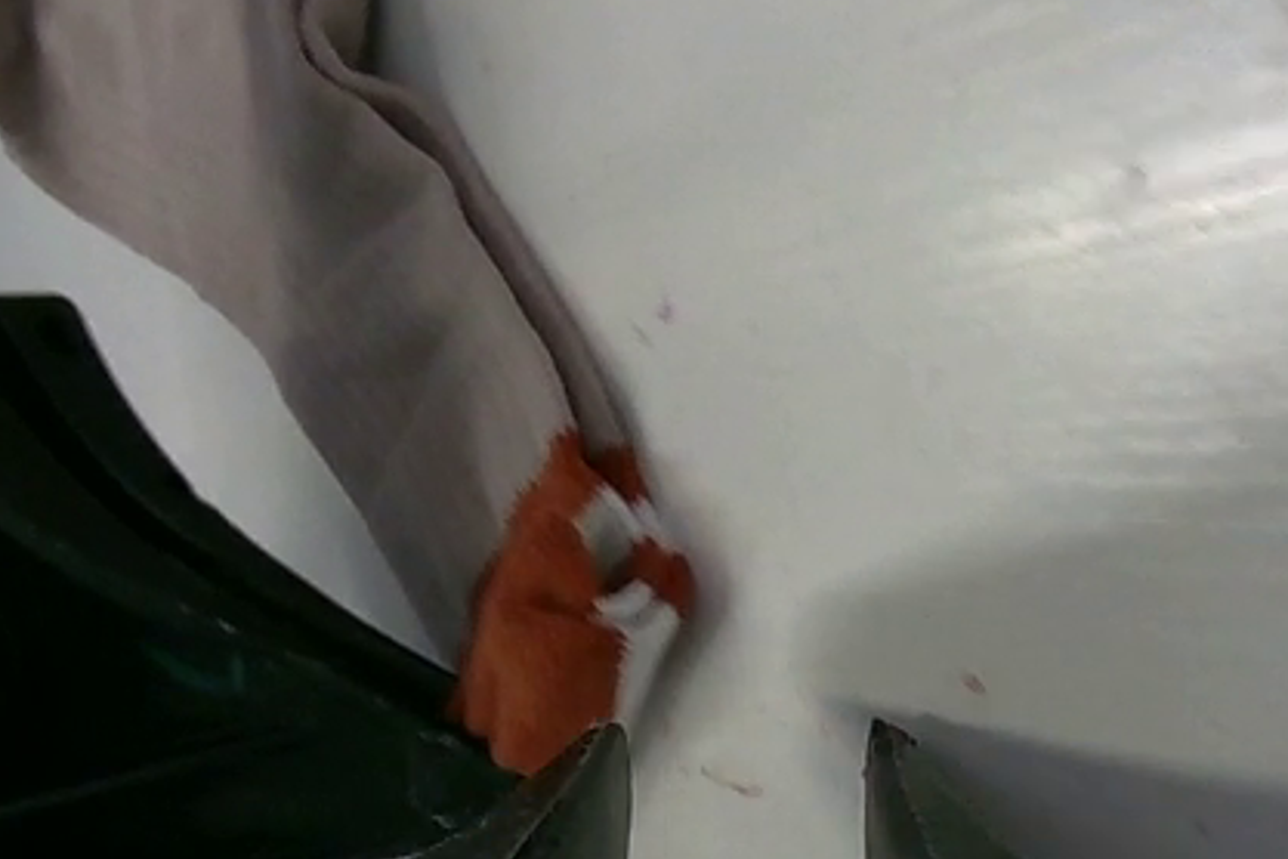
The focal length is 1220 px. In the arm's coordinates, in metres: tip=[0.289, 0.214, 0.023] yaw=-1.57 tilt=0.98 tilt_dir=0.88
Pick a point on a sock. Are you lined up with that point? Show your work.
Sock: pixel (168, 54)
Where the gripper would land if lowered vertically: (826, 733)
Error right in the image ≈ -0.164 m
Error up in the image ≈ 0.094 m
Image right, in the arm's axes = (cos(yaw), sin(yaw)) = (cos(-1.57), sin(-1.57)) = (0.001, -1.000)
Image up, in the arm's axes = (-sin(yaw), cos(yaw)) = (1.000, 0.001)
Move = error right * image right + error up * image up = -0.164 * (0.001, -1.000) + 0.094 * (1.000, 0.001) = (0.094, 0.164) m
New position = tip + move = (0.289, 0.214) + (0.094, 0.164) = (0.383, 0.378) m
Length of the move = sqrt(0.094^2 + 0.164^2) = 0.189 m
Lined up (within 0.02 m)? 0.189 >= 0.02, so no
